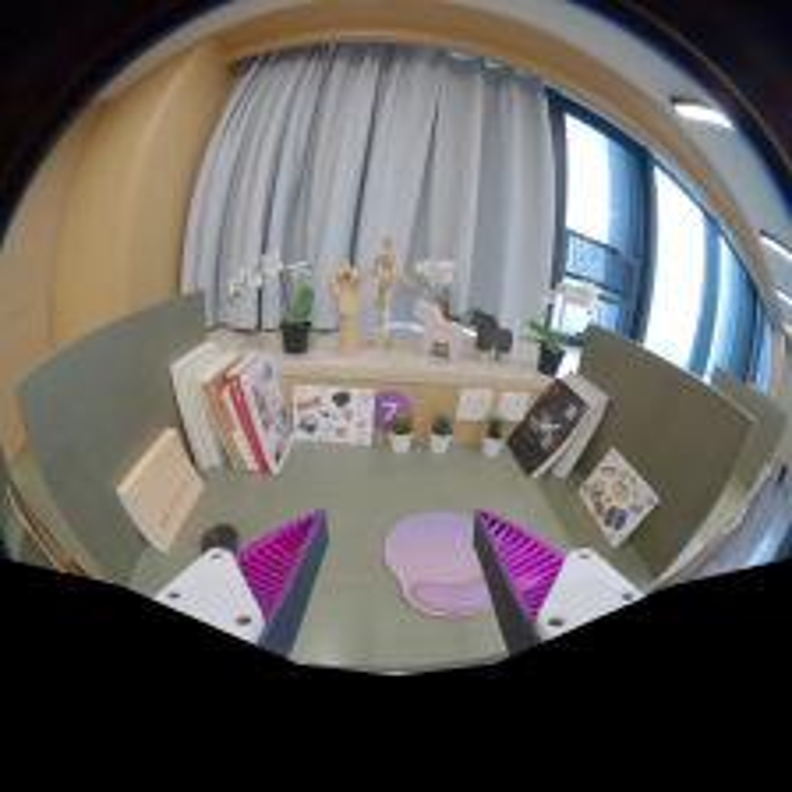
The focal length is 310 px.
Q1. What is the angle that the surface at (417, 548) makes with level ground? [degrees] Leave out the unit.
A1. 1

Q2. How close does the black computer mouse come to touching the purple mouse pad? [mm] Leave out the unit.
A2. 270

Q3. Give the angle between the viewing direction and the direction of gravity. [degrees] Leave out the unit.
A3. 65

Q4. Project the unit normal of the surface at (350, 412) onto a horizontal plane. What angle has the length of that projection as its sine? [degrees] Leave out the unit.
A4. 79

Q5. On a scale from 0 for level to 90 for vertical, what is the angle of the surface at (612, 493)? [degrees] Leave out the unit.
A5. 69

